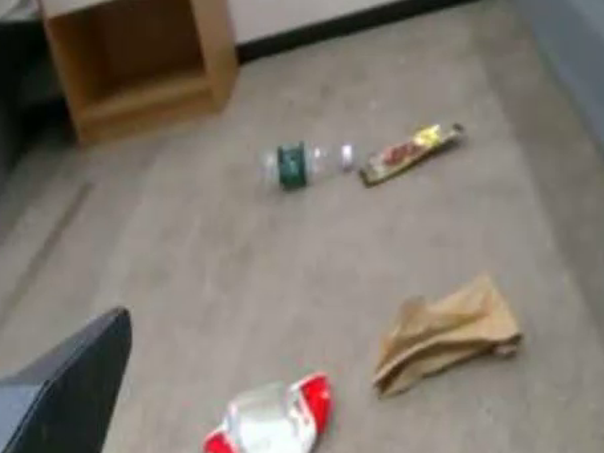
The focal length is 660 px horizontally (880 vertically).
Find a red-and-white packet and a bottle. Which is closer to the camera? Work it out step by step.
Red-and-white packet: pixel (272, 425), depth ≈ 76.7 cm
Bottle: pixel (290, 166), depth ≈ 126.9 cm
Depths: 76.7 < 126.9
Closer to the camera: red-and-white packet
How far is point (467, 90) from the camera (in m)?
1.46
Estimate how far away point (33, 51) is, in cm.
181.0
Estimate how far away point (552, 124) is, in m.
1.24
